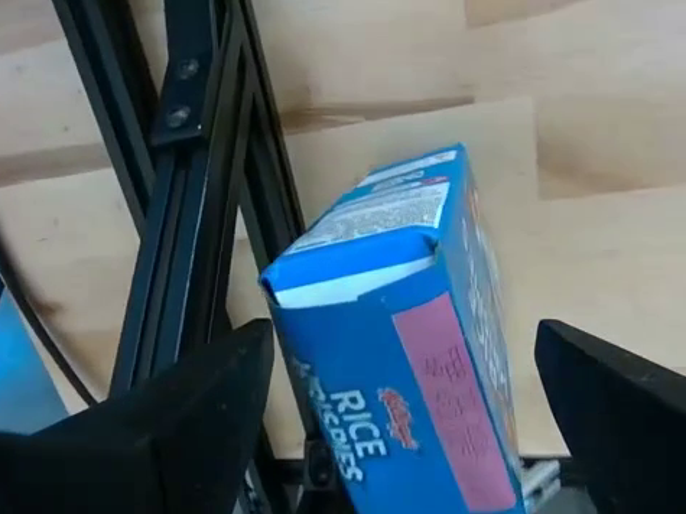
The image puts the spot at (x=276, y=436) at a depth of twenty-nine centimetres.
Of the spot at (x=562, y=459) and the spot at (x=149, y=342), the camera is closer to the spot at (x=149, y=342).
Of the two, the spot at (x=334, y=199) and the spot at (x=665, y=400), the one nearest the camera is the spot at (x=665, y=400).
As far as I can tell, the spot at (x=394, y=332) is nine centimetres from the camera.
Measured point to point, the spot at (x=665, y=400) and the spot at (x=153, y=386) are eight centimetres apart.
